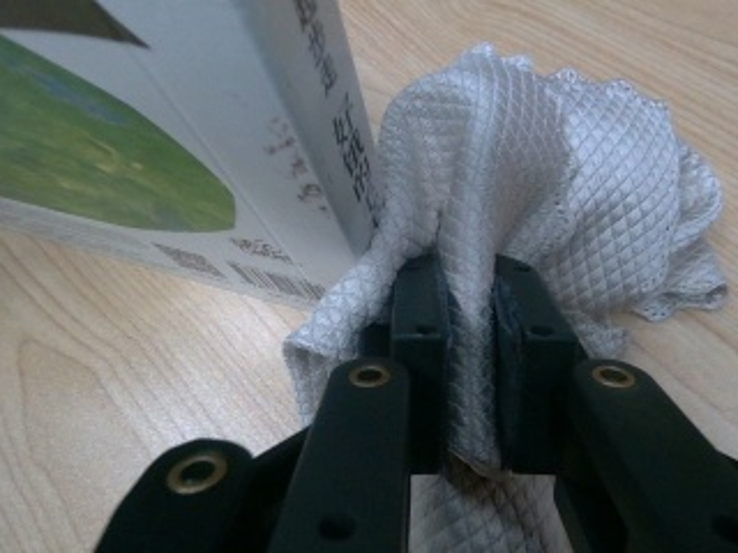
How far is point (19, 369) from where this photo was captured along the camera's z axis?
0.464ft

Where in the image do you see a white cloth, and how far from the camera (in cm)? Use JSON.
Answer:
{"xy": [547, 173], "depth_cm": 10.7}

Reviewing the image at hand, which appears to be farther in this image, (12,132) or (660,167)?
(660,167)

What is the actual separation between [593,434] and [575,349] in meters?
0.015

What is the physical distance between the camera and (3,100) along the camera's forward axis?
0.074 m

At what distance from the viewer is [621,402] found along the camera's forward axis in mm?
62

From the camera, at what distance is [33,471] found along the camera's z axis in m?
0.130

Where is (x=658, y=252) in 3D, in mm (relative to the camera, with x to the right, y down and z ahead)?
(61, -5, 100)

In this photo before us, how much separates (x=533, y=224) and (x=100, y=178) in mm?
87

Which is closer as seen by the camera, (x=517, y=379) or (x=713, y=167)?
(x=517, y=379)

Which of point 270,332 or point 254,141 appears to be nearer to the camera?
point 254,141

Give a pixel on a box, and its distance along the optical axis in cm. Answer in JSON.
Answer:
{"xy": [155, 139], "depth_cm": 7.1}

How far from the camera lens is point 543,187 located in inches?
4.26

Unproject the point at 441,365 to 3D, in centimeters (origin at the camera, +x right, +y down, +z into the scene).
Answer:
(1.1, 1.3, 7.6)

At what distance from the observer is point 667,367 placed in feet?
0.369

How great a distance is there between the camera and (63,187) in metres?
0.105

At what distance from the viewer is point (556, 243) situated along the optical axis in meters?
0.109

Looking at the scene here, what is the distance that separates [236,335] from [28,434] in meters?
0.057

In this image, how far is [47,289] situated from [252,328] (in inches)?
2.51
